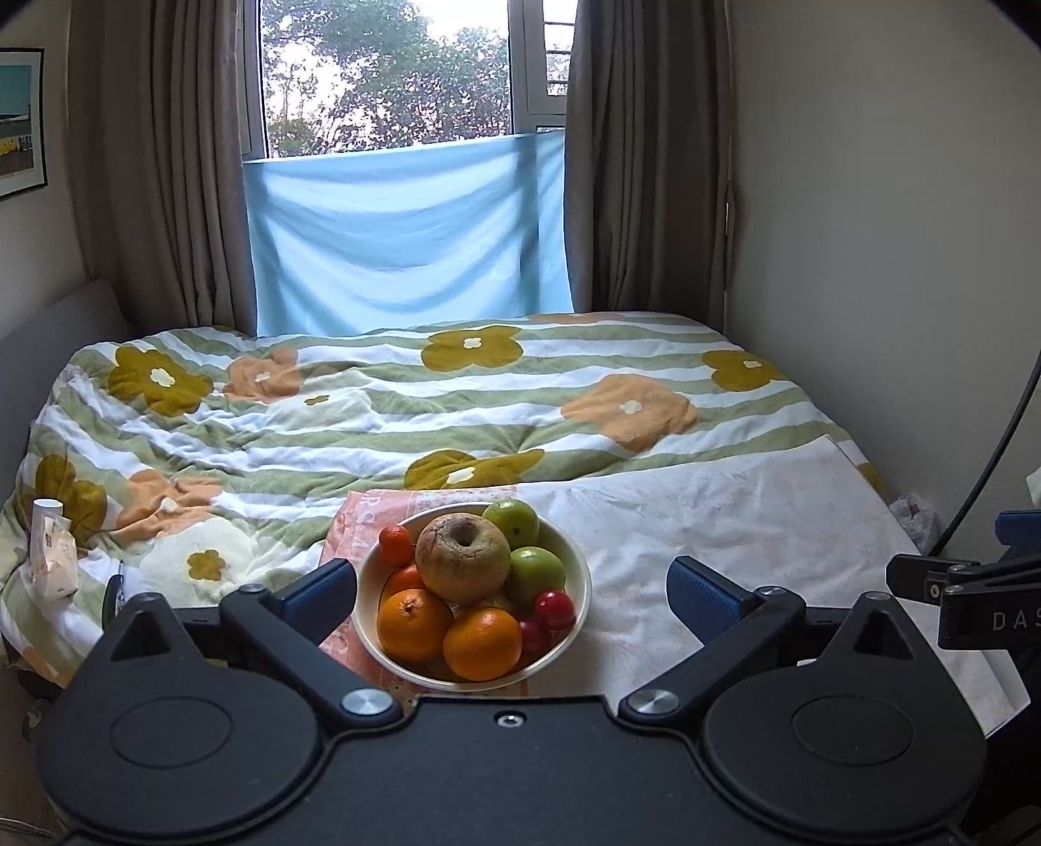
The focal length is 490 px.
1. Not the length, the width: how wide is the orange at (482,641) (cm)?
5.5 cm
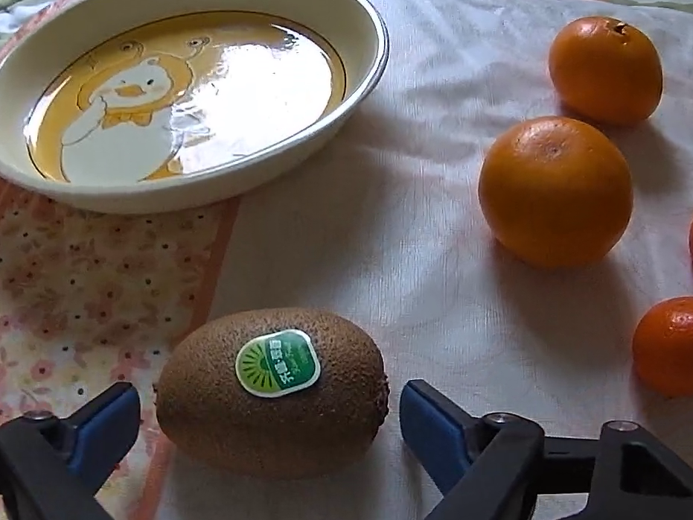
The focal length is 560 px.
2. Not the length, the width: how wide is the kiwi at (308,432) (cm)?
6.2 cm
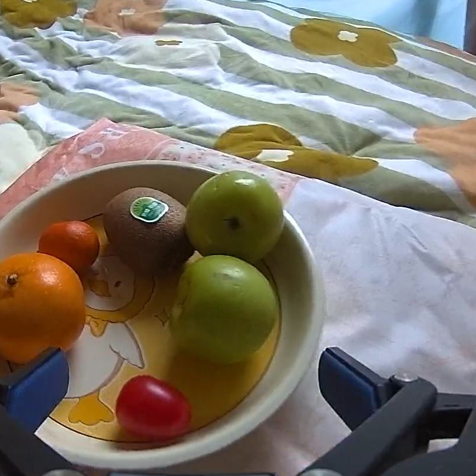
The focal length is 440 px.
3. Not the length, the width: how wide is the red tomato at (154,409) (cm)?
3.4 cm
